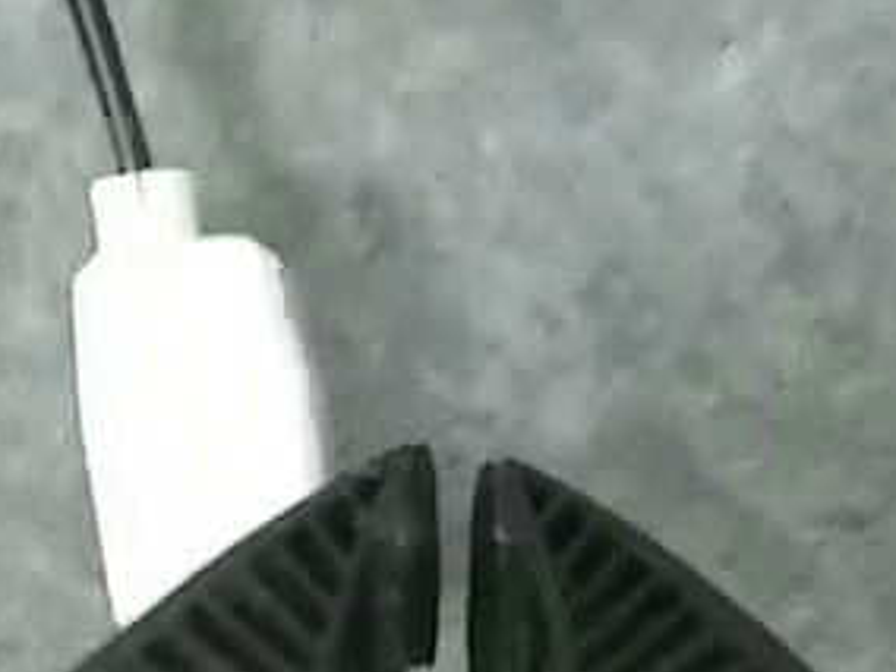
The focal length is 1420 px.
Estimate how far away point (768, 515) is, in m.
0.171
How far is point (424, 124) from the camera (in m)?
0.161
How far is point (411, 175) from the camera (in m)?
0.162
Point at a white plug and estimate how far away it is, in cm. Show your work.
Pixel: (203, 427)
Opposite edges: (80, 407), (311, 370)
Size in the image = √((311 − 80)² + (407 − 370)²) = 234 px
True size ≈ 2.3 cm
Depth = focal length × true size / size in the image = 1420 × 2.3 / 234 = 14.0 cm
